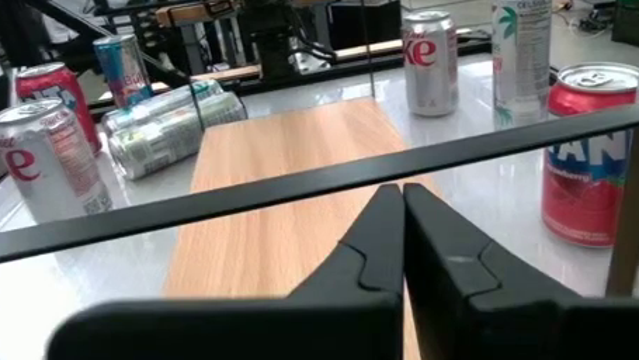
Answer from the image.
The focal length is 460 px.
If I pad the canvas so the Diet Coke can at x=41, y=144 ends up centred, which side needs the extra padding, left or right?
Left

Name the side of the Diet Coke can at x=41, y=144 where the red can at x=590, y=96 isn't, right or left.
Left

